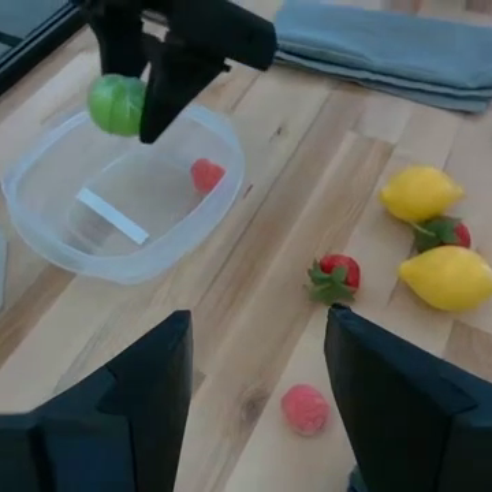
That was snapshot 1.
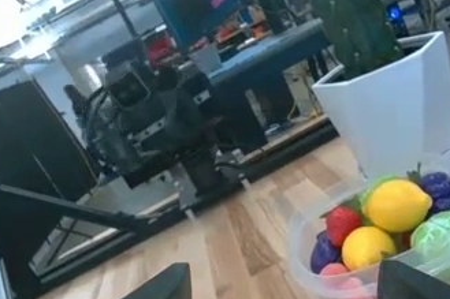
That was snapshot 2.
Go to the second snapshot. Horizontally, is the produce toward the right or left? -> right
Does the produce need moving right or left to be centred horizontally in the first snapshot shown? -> left
